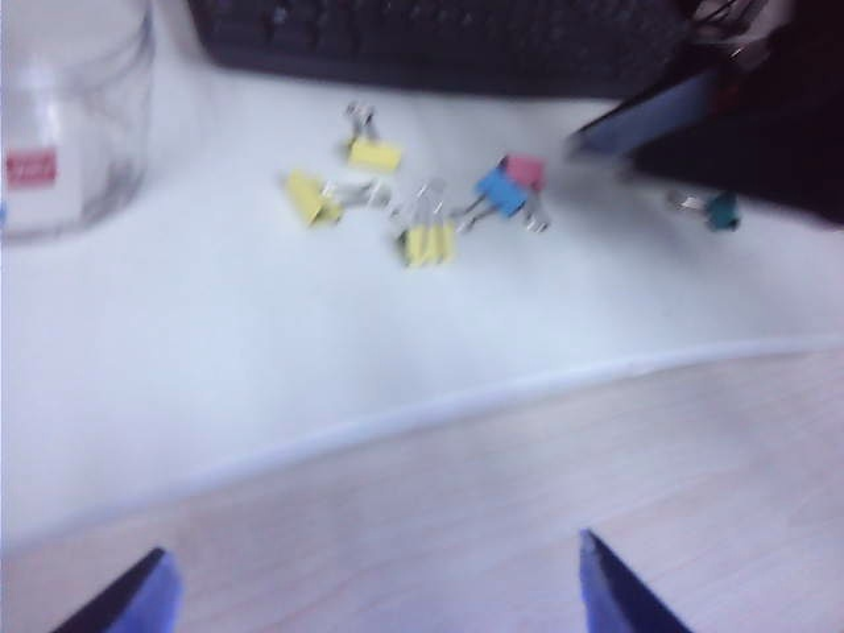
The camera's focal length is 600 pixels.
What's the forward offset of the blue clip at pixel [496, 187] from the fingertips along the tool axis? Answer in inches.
9.9 inches
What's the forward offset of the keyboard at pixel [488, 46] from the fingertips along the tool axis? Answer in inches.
14.0 inches
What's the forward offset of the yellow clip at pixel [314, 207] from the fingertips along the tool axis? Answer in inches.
7.4 inches
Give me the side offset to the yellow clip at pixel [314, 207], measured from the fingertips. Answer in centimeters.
left by 4.5 centimeters
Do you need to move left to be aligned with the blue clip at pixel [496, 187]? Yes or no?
no
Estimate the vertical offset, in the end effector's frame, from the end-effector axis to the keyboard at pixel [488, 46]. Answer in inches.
up by 1.8 inches
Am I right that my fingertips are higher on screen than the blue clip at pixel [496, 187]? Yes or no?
no
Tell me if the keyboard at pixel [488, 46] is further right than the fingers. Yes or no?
yes
